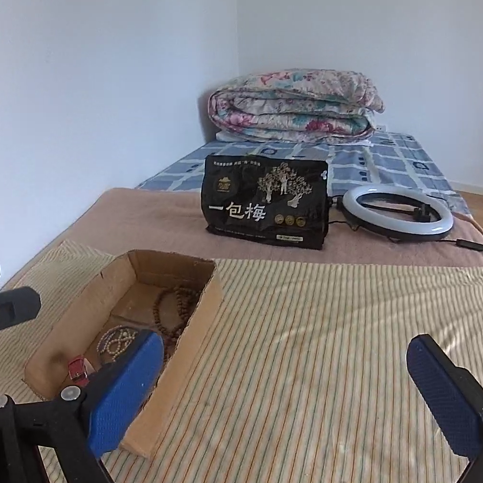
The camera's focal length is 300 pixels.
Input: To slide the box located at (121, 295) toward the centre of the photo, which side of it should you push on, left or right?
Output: Left
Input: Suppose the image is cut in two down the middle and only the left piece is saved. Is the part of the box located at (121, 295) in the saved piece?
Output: Yes
